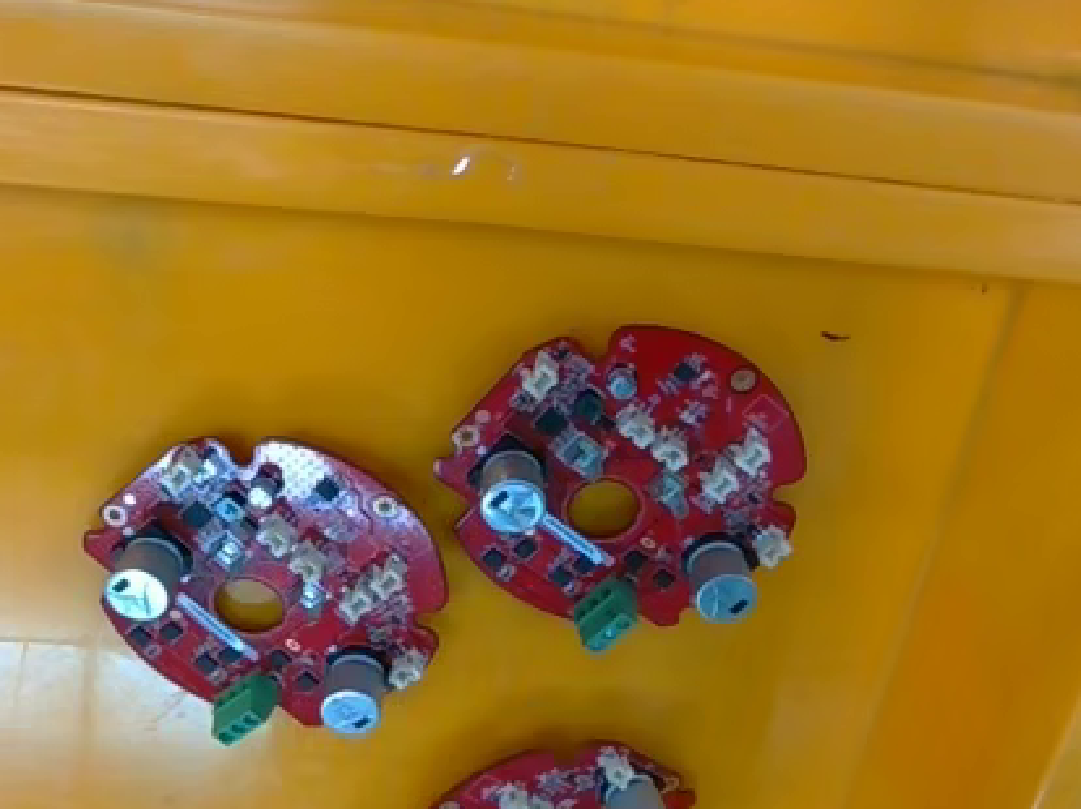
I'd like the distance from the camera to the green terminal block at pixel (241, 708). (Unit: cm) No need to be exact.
28
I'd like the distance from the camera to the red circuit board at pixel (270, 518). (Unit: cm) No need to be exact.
26
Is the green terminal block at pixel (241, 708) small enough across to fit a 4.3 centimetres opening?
Yep
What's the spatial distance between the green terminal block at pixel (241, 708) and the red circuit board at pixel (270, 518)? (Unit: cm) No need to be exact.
6
